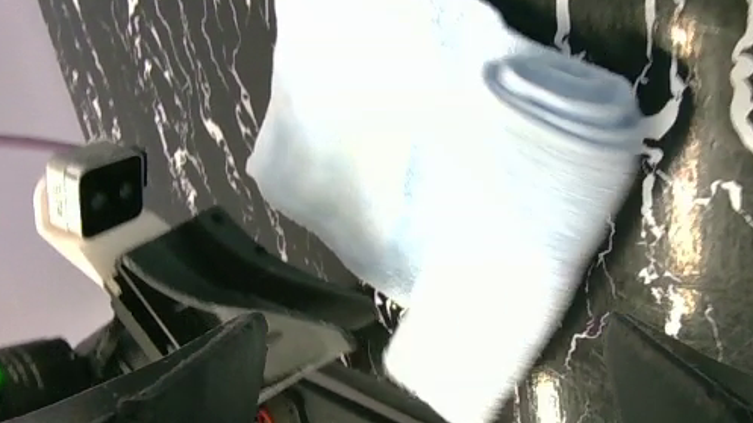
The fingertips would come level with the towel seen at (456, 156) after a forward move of 0.12m.
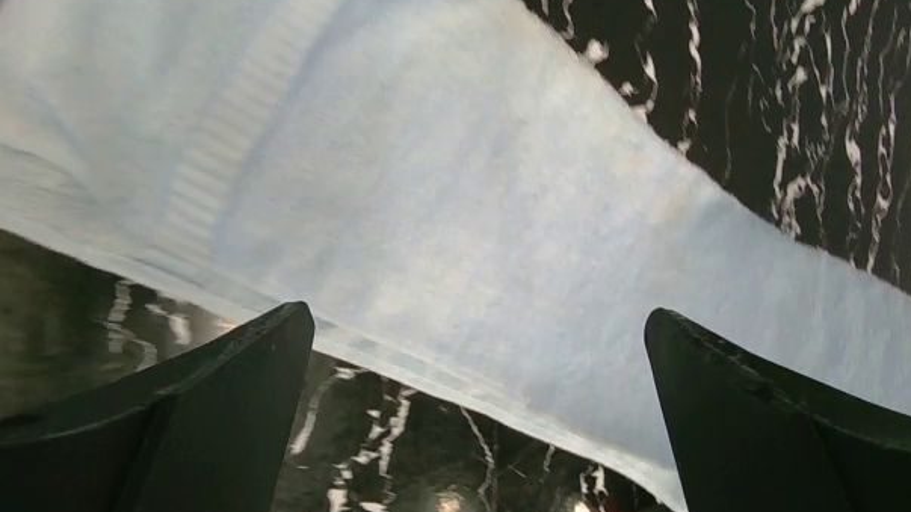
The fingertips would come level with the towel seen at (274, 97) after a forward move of 0.10m.
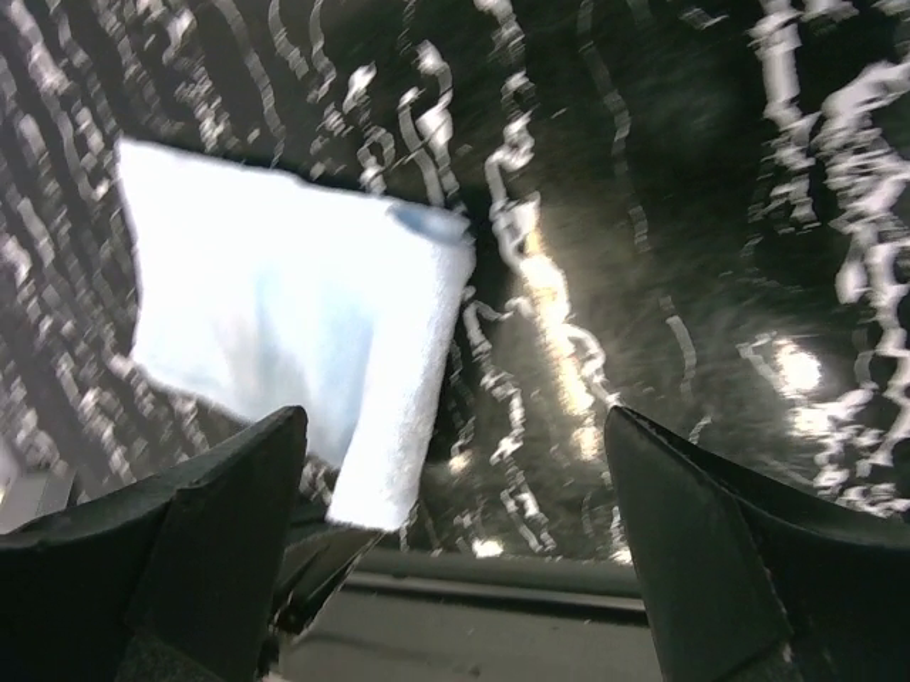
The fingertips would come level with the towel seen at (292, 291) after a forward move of 0.16m.
